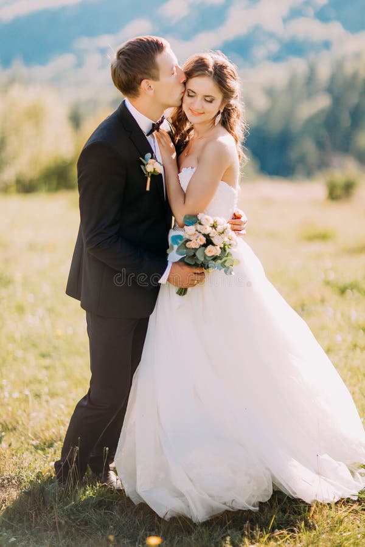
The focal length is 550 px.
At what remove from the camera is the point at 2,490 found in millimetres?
3465

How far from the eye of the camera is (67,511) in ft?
10.5

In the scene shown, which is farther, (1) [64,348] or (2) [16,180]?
(2) [16,180]

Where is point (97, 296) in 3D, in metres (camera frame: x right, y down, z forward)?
(-0.50, 0.13, 3.24)

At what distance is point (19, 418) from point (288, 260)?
6.37m

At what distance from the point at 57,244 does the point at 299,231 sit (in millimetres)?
6103

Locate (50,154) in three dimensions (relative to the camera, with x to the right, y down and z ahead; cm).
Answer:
(-705, -637, 2927)

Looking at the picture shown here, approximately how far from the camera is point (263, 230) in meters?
14.5

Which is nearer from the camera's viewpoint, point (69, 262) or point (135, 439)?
point (135, 439)

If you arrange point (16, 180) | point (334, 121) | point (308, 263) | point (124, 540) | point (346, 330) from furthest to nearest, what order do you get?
point (334, 121) → point (16, 180) → point (308, 263) → point (346, 330) → point (124, 540)

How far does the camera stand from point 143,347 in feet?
11.4

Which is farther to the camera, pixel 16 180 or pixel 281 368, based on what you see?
pixel 16 180

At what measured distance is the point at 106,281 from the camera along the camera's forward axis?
3.23m

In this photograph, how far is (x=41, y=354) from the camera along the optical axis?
6070mm

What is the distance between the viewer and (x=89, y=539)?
118 inches

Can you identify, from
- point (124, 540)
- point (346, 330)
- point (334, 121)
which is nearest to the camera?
point (124, 540)

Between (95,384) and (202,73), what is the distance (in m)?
1.98

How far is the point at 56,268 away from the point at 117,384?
251 inches

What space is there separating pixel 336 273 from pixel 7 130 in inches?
977

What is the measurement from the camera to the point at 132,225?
3227mm

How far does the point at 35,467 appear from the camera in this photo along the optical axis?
372cm

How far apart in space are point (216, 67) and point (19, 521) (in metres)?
2.90

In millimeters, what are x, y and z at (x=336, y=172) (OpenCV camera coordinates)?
(5929, -3871, 21109)
